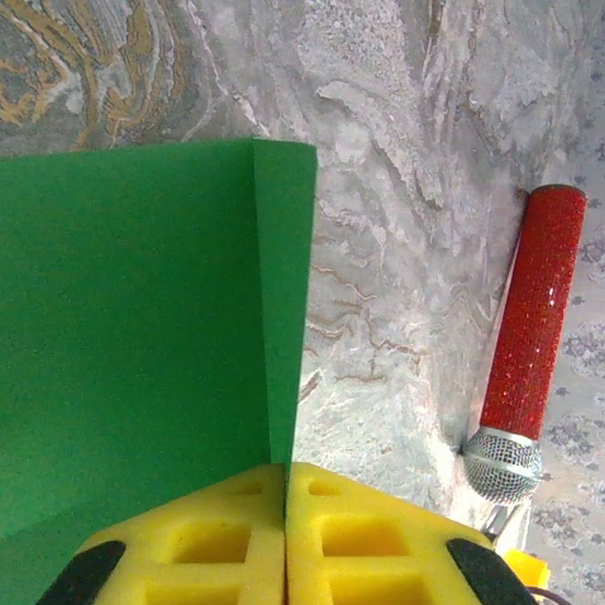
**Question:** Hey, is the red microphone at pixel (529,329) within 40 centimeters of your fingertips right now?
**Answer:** yes

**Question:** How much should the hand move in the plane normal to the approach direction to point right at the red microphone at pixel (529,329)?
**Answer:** 17.2 centimeters to the right, 9.2 centimeters down

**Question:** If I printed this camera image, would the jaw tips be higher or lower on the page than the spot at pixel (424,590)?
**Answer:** higher

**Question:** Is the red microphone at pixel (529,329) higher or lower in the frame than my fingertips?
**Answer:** higher

